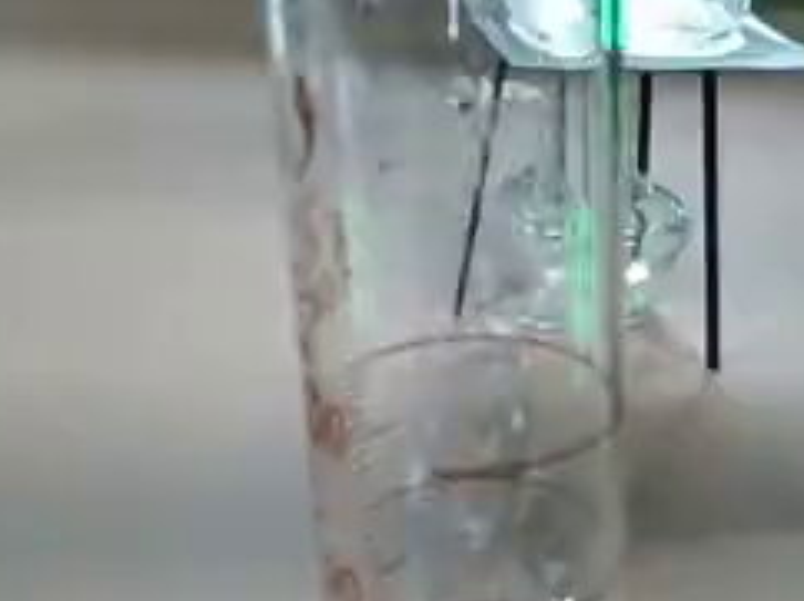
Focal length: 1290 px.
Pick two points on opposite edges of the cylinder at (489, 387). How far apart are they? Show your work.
True span ≈ 3.0 cm
Endpoints: (304, 389), (620, 387)
Apparent span = √((620 - 304)² + (389 - 387)²) = 316 px
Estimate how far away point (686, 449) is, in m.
0.474
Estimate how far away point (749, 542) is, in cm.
42.4
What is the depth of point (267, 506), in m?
0.416
